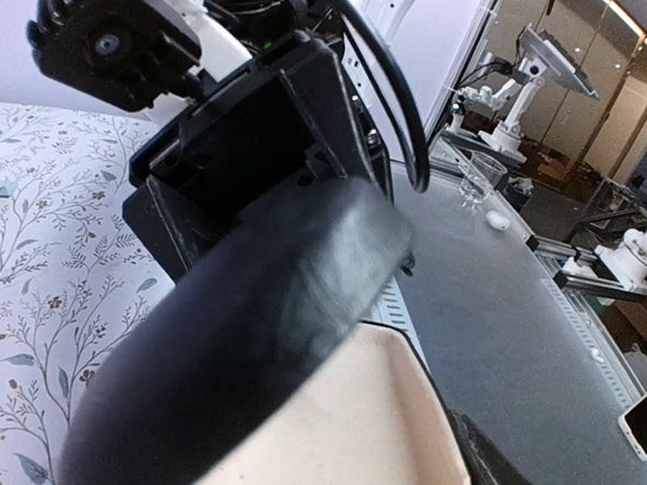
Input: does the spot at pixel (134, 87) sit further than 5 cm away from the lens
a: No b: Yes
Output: b: Yes
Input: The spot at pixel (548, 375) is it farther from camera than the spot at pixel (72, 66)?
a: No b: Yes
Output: b: Yes
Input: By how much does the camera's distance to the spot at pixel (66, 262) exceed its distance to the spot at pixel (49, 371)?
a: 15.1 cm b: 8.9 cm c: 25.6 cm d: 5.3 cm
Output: b: 8.9 cm
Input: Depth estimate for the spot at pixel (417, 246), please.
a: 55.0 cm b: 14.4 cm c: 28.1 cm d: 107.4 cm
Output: a: 55.0 cm
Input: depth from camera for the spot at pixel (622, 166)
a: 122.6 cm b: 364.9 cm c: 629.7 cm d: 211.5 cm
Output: b: 364.9 cm
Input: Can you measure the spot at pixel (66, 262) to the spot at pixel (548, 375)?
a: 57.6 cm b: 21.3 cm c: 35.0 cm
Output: a: 57.6 cm
